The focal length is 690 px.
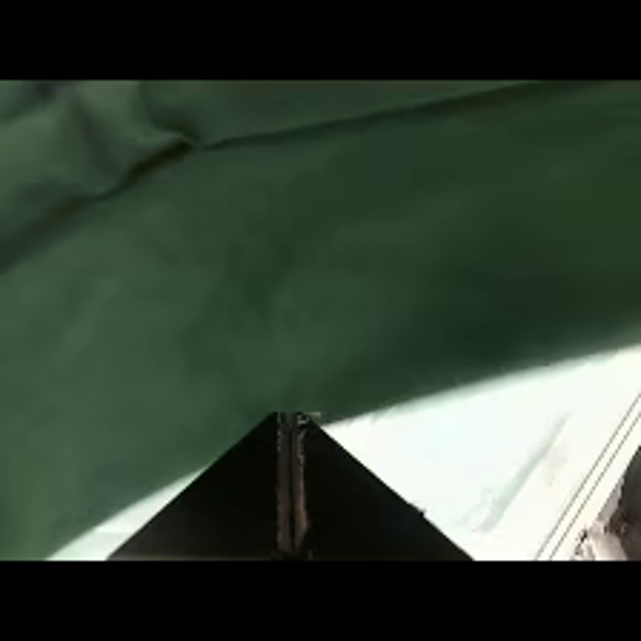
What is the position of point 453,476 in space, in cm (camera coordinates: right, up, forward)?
(9.0, -8.4, 39.9)

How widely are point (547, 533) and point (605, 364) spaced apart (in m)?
0.129

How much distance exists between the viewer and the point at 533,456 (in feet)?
1.479

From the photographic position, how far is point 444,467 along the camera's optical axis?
0.393 m

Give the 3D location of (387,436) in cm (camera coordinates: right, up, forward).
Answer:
(4.7, -5.5, 36.0)

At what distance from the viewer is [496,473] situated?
0.426 meters

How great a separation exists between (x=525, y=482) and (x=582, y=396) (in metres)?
0.081

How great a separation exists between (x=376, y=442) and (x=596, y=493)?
0.246 m

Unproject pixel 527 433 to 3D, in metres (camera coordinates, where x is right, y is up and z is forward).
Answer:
(0.148, -0.066, 0.443)

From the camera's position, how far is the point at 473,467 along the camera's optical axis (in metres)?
0.410

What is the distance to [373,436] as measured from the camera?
35.3cm

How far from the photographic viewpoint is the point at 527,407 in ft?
1.443

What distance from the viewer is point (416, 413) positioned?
373 mm

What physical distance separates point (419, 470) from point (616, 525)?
25.0 cm

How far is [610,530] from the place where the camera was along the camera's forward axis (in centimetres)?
52.9

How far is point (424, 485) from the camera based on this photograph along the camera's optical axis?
0.383 m
